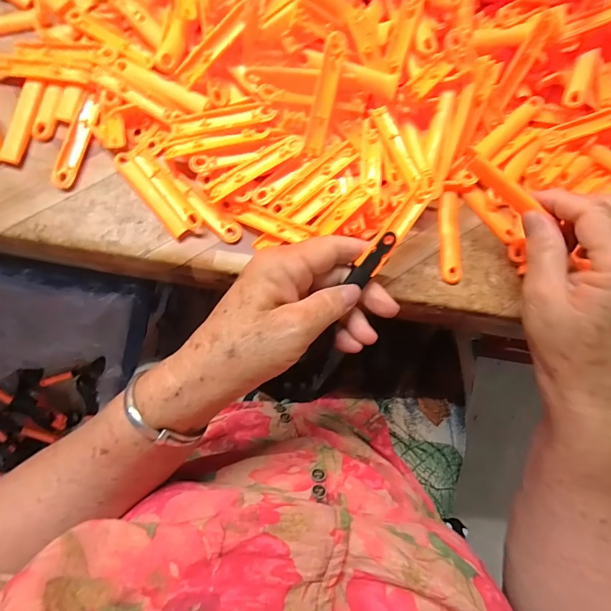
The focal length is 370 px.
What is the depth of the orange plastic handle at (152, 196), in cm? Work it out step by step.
Edges: (116, 156), (184, 237)
Real size ~ 7.6 cm
Apparent size = sqrt((184 - 116)**2 + (237 - 156)**2) = 106 px
Depth = focal length * real size / apparent size = 370 * 7.6 / 106 = 26.5 cm
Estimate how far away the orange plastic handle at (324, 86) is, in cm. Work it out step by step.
Edges: (338, 31), (312, 156)
Real size ~ 8.8 cm
Apparent size = sqrt((338 - 312)**2 + (156 - 31)**2) = 128 px
Depth = focal length * real size / apparent size = 370 * 8.8 / 128 = 25.4 cm
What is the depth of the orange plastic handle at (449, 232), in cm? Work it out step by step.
Edges: (447, 190), (451, 284)
Real size ~ 7.2 cm
Apparent size = sqrt((451 - 447)**2 + (284 - 190)**2) = 94 px
Depth = focal length * real size / apparent size = 370 * 7.2 / 94 = 28.3 cm
